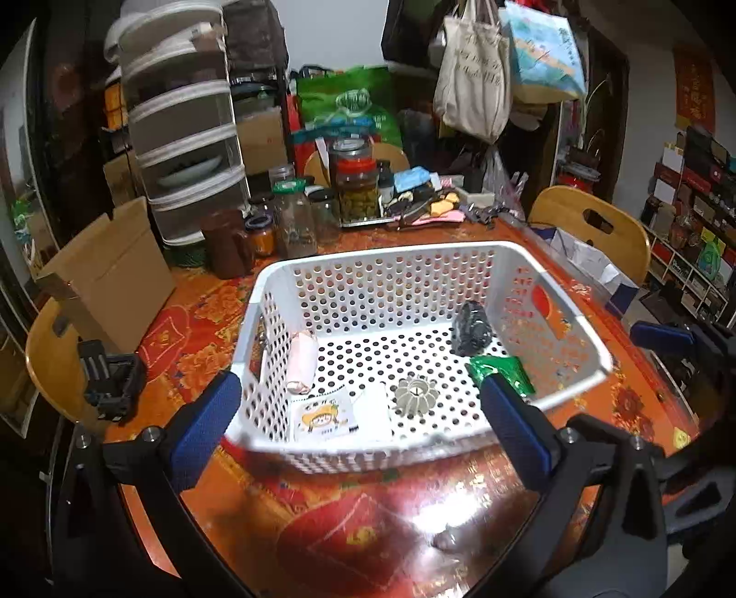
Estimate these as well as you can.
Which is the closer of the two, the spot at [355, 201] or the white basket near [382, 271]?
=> Closer: the white basket near [382, 271]
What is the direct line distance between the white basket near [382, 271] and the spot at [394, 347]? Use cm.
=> About 9.7 cm, straight-line.
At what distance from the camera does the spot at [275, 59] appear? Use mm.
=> Maybe 701 mm.
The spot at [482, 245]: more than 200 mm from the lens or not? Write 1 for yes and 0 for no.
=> 1
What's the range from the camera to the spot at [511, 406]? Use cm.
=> The spot at [511, 406] sits about 8.3 cm away.
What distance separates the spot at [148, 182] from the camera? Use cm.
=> Depth: 44.0 cm.
